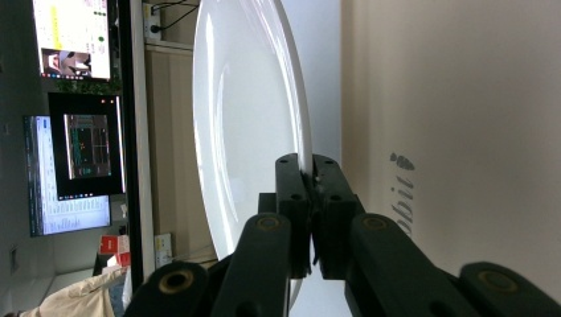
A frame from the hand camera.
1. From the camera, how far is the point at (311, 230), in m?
0.087 meters
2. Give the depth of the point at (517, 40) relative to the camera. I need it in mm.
142 millimeters
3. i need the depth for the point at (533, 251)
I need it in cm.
14.0 centimeters
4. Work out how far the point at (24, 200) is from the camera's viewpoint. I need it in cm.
359.8 centimeters
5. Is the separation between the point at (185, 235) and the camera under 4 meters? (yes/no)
yes
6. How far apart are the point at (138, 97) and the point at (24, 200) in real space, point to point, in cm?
366.3 centimeters
